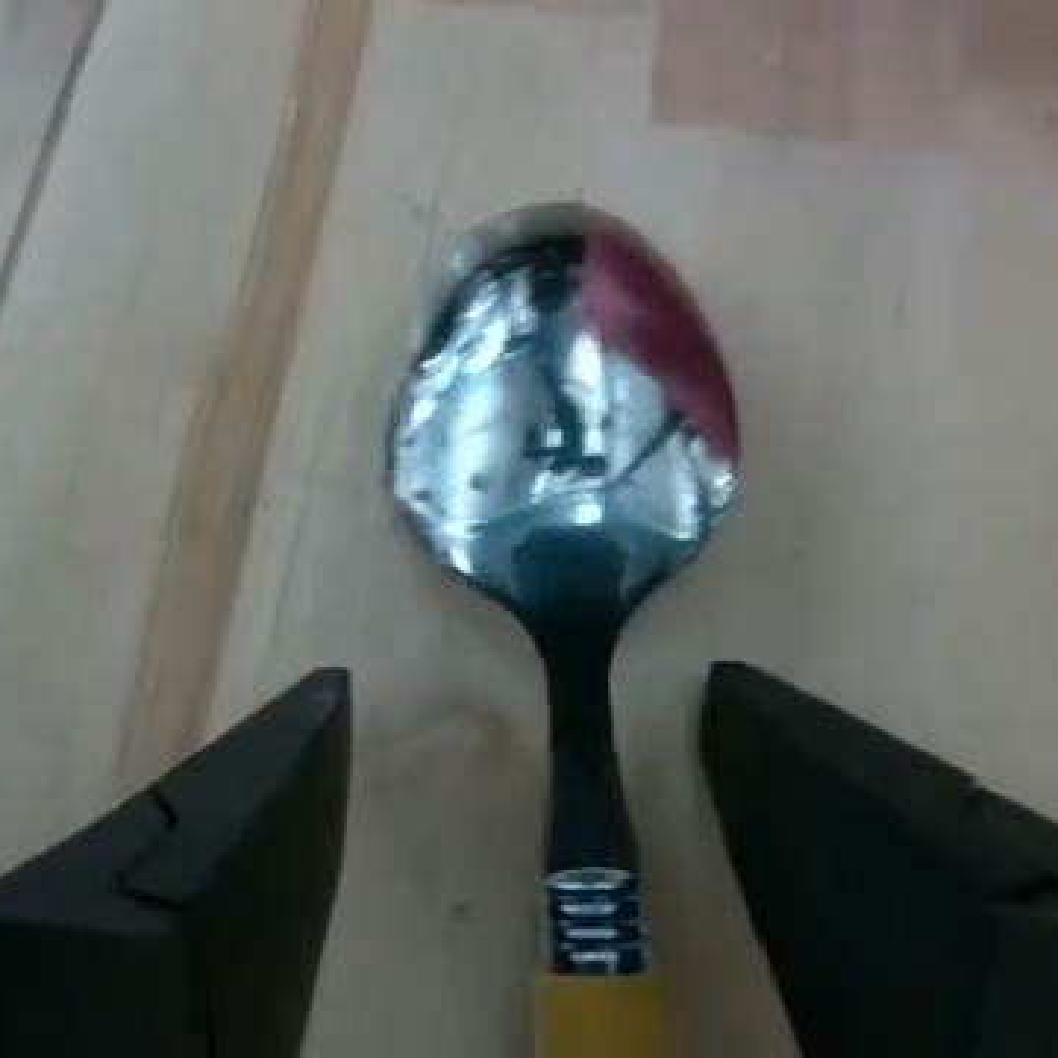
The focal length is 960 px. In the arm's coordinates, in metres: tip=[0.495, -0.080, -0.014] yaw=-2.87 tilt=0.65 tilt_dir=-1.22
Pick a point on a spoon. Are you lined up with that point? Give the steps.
Spoon: pixel (565, 412)
Where the gripper would land, going straight down: (537, 704)
Error right in the image ≈ 0.003 m
Error up in the image ≈ 0.029 m
Image right, in the arm's axes = (cos(yaw), sin(yaw)) = (cos(-2.87), sin(-2.87)) = (-0.963, -0.268)
Image up, in the arm's axes = (-sin(yaw), cos(yaw)) = (0.268, -0.963)
Move = error right · image right + error up · image up = 0.003 · (-0.963, -0.268) + 0.029 · (0.268, -0.963) = (0.005, -0.029) m
Goal = tip + move = (0.495, -0.080) + (0.005, -0.029) = (0.500, -0.109) m
Length of the move = √(0.005² + (-0.029)²) = 0.029 m
Lined up (within 0.02 m)? 0.029 ≥ 0.02, so no
